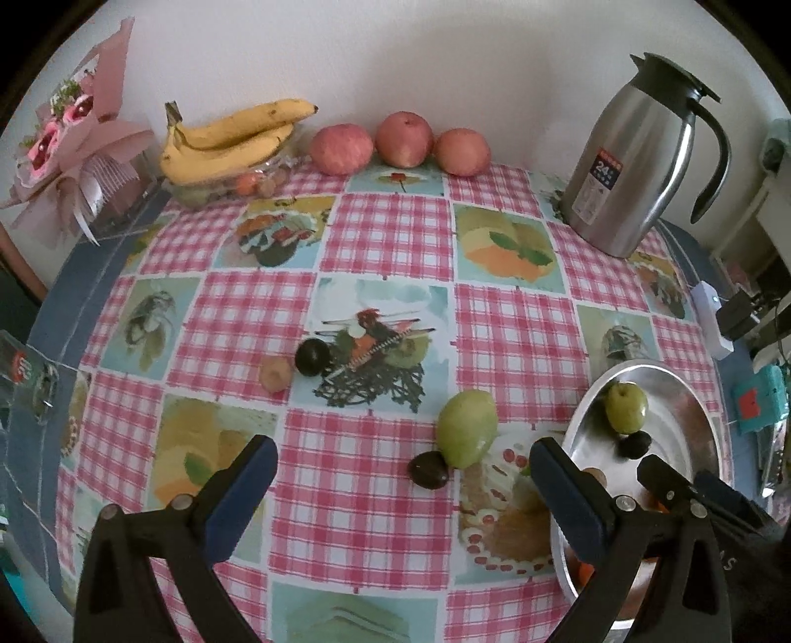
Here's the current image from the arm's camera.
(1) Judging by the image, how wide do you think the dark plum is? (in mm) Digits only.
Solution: 24
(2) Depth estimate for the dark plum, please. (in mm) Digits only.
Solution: 180
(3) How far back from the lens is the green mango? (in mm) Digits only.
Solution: 178
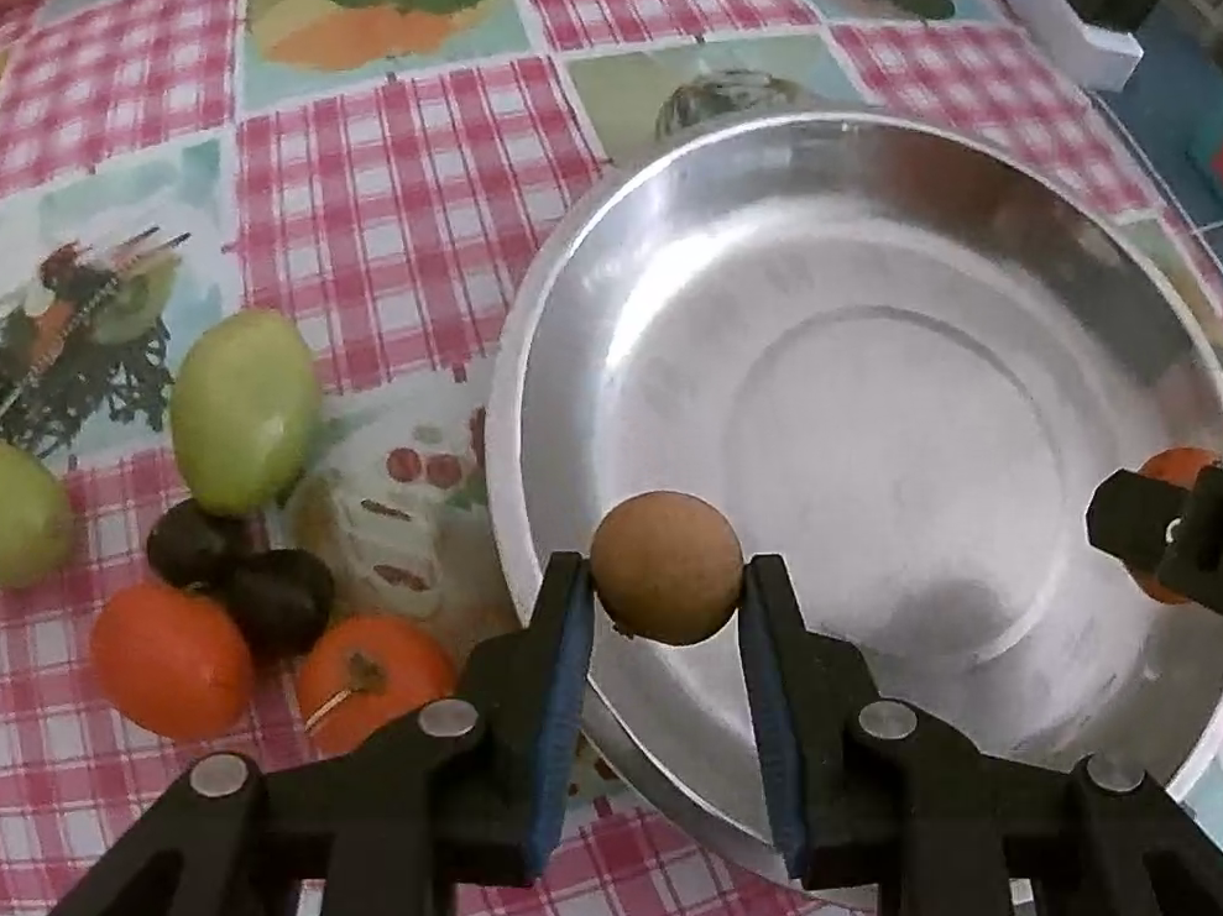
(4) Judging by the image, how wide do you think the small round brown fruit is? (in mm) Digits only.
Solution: 24
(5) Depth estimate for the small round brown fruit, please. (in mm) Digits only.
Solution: 111
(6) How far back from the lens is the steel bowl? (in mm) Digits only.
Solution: 233
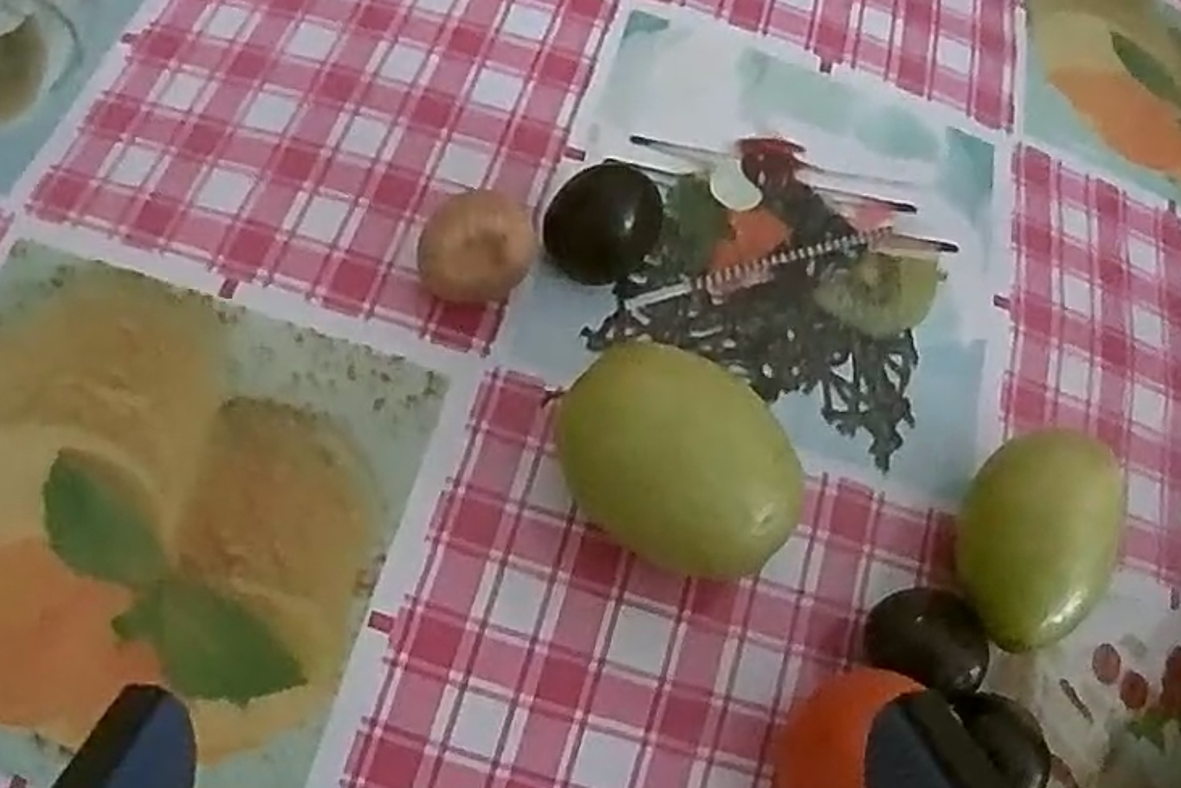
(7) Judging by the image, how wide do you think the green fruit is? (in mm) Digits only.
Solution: 51
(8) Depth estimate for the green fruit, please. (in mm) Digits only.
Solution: 182
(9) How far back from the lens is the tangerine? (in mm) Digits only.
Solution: 167
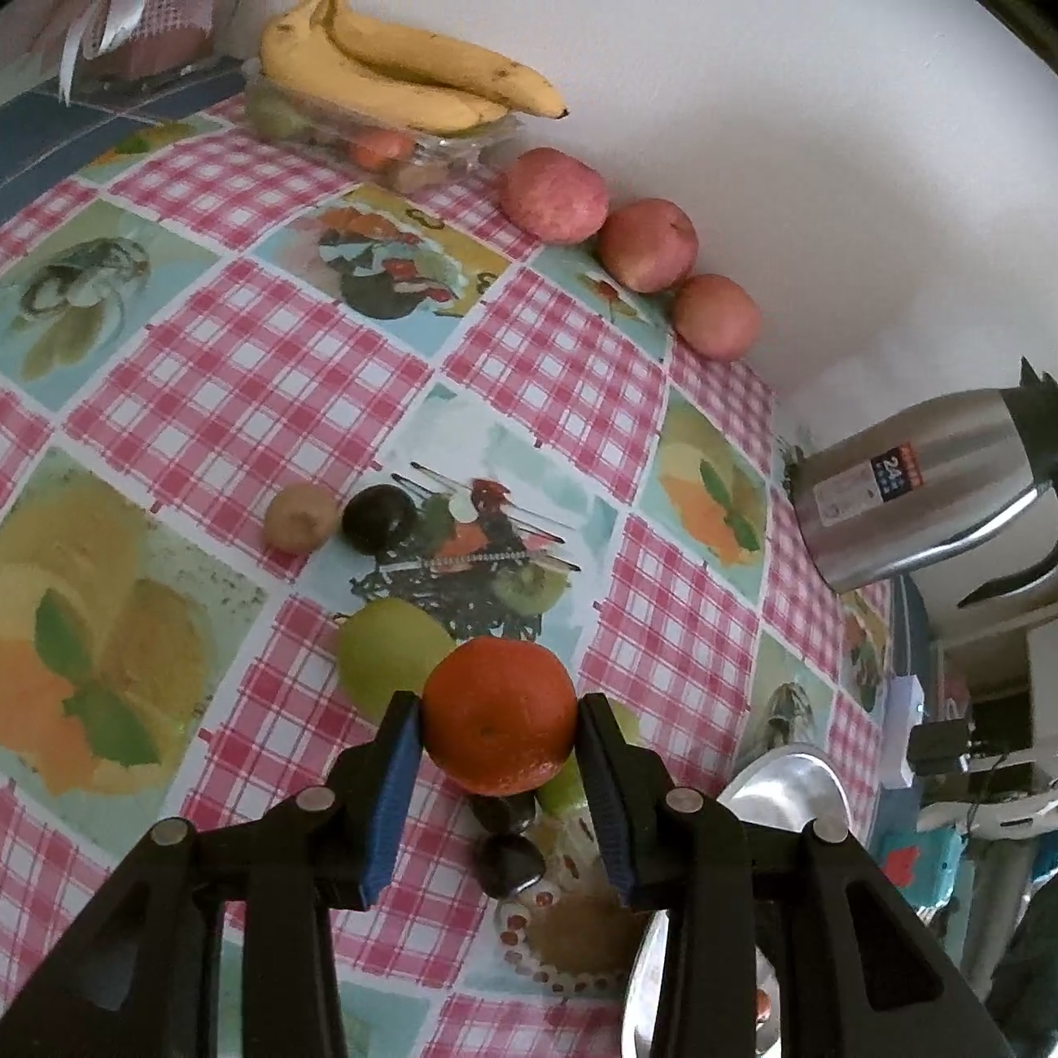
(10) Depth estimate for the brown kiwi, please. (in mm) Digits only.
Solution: 162
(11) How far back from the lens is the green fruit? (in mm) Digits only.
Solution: 150
